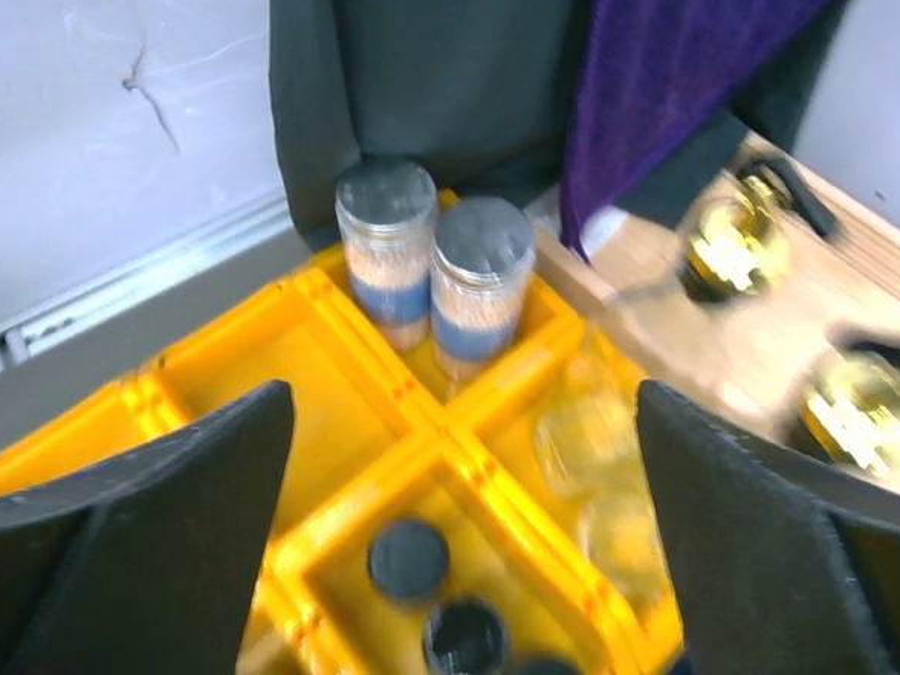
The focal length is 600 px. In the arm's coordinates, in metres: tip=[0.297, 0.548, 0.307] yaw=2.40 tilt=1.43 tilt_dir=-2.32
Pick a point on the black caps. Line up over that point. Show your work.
Black caps: at (411, 561)
Going straight down, the gripper lands at: (440, 540)
Gap right in the image: about -0.012 m
Gap up in the image: about -0.010 m
Image right, in the arm's axes = (cos(yaw), sin(yaw)) = (cos(2.40), sin(2.40)) = (-0.737, 0.675)
Image up, in the arm's axes = (-sin(yaw), cos(yaw)) = (-0.675, -0.737)
Move = gap right * image right + gap up * image up = -0.012 * (-0.737, 0.675) + (-0.010) * (-0.675, -0.737) = (0.016, -0.001) m
Goal = tip + move = (0.297, 0.548) + (0.016, -0.001) = (0.313, 0.547) m
Length of the move = sqrt(0.016^2 + (-0.001)^2) = 0.016 m
Lined up to begin with (within 0.02 m)? 0.016 < 0.02, so yes
